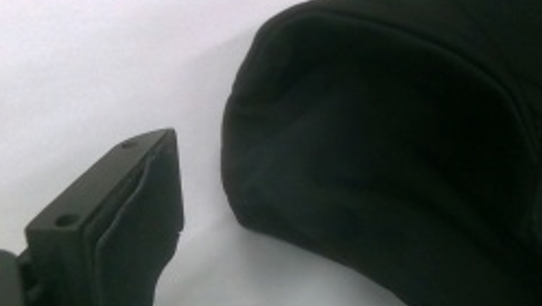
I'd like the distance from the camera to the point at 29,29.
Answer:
6.4 in
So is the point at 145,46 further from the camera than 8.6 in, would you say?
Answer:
no
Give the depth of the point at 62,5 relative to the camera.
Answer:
6.6 in
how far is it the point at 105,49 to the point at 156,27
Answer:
0.7 in
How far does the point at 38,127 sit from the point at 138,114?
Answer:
1.2 in
